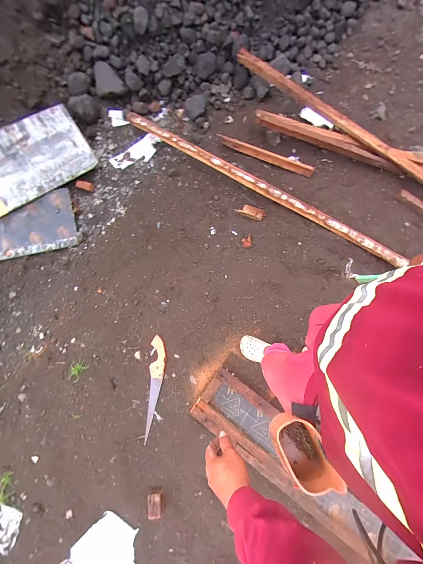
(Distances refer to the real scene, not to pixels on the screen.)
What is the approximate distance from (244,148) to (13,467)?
6.585 feet

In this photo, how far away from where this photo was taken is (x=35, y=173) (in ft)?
4.335

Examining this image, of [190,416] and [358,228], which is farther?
[358,228]

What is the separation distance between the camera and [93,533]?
1.006 metres

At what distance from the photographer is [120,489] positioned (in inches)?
41.62

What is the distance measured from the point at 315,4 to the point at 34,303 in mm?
2235

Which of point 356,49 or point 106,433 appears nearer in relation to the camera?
point 106,433

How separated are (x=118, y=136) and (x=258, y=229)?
1.061 m

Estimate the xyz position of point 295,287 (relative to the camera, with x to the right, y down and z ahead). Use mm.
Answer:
(447, 27, 1270)

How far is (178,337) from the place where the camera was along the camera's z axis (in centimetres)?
125.3

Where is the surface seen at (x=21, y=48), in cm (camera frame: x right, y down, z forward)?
(-101.1, -124.2, 127.1)

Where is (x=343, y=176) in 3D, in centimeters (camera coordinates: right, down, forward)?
(77.0, -61.6, 140.0)

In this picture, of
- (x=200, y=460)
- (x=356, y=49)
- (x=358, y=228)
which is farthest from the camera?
(x=356, y=49)

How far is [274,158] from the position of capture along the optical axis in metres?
1.421

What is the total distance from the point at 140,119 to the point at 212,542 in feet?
7.127

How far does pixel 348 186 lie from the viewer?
1.377 m

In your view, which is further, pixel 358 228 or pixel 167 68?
pixel 167 68

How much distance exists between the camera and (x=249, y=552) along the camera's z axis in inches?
11.91

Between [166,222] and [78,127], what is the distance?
755 millimetres

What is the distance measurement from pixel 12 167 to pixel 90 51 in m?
0.814

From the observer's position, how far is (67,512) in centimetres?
102.9

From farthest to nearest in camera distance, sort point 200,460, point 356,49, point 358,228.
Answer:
point 356,49
point 358,228
point 200,460

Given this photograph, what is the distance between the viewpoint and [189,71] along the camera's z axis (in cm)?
150.0
